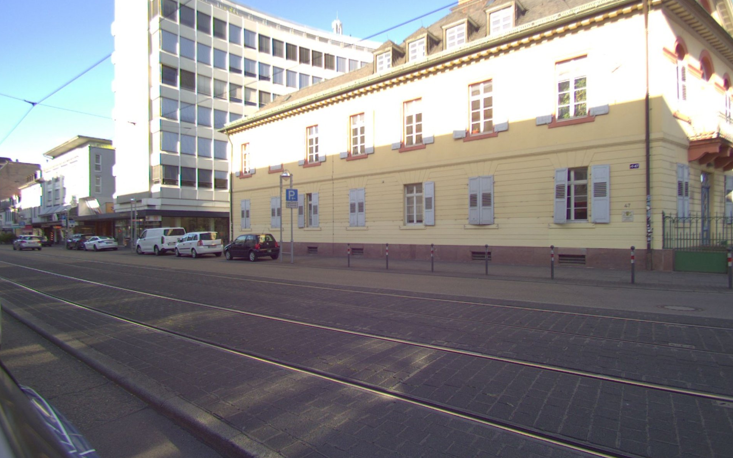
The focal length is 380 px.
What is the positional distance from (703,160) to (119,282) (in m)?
21.0

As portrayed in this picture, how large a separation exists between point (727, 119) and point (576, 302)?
1152 cm

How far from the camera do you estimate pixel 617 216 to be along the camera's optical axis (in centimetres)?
1357

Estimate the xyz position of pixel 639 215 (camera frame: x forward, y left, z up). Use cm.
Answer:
(1320, -925, 43)

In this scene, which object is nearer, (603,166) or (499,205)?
(603,166)

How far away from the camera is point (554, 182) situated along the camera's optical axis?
14809 millimetres

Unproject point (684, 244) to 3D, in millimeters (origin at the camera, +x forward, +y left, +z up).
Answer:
(13724, -11195, -537)

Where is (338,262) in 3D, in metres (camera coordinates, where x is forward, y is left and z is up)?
(19.00, 1.36, -1.62)

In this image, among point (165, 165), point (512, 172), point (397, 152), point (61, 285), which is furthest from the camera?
point (165, 165)

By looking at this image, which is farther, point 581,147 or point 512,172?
point 512,172

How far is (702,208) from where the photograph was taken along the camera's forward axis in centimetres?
1487

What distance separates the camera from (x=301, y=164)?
77.9ft

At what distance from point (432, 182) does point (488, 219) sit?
318 cm

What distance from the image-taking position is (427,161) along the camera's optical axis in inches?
717

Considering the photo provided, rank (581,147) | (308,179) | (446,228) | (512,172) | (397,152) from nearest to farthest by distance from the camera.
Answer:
(581,147) → (512,172) → (446,228) → (397,152) → (308,179)

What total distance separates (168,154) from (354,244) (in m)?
26.3

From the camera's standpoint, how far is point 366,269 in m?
15.7

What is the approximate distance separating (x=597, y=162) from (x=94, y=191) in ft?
186

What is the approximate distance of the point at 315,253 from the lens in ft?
76.3

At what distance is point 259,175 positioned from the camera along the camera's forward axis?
87.0ft

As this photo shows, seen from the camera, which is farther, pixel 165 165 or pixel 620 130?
pixel 165 165

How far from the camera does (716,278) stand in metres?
10.9

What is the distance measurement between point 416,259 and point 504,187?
522 cm
